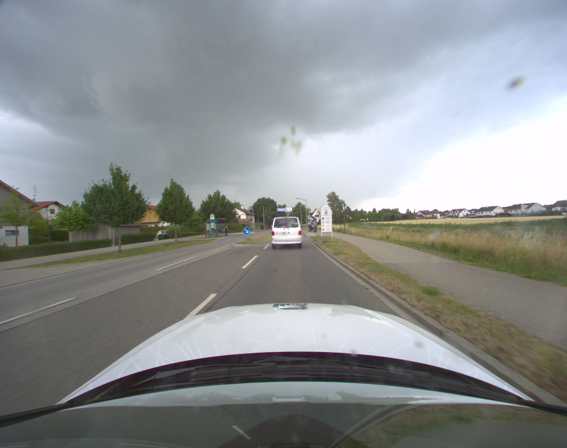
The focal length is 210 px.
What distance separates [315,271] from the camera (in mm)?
6780

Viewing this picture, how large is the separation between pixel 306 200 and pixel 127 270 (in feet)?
116

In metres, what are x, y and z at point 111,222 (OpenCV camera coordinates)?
(-12.36, -0.02, 14.88)

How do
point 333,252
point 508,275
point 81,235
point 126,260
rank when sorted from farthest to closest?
point 81,235
point 126,260
point 333,252
point 508,275

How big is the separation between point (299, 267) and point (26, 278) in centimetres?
979

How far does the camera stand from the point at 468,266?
677 cm

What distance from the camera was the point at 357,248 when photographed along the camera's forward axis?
11.2 metres

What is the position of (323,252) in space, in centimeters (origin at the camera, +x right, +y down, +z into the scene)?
(181, 150, 1073)

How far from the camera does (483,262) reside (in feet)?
22.5

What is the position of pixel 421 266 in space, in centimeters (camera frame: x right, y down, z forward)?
(427, 137, 673)

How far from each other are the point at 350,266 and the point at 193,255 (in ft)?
28.3

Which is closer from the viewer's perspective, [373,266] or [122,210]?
[373,266]

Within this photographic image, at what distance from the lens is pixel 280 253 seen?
36.7 feet

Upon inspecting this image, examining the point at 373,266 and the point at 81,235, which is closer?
the point at 373,266

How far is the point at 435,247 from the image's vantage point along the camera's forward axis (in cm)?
1019

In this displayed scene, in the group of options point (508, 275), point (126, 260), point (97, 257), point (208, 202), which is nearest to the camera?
point (508, 275)

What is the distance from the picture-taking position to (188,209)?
75.2ft

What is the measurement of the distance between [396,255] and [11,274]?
1663 cm

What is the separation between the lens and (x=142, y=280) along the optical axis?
6177mm

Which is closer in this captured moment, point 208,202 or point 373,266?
point 373,266

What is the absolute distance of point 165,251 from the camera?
15.6 metres

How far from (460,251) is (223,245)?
14.7 meters

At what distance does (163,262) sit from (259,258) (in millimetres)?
4297
